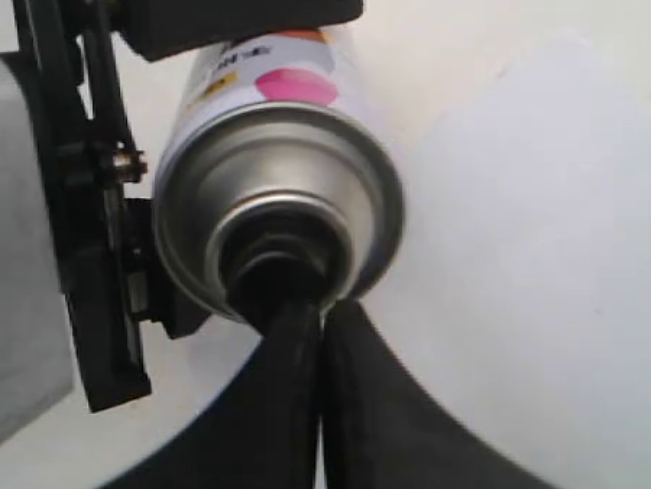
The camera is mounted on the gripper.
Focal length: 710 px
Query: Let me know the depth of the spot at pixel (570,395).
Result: 25 centimeters
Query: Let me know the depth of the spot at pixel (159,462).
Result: 7 centimeters
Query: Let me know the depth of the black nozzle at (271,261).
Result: 13 centimeters
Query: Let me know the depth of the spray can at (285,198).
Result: 14 centimeters
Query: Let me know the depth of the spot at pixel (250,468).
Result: 7 centimeters
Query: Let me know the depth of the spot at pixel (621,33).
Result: 30 centimeters
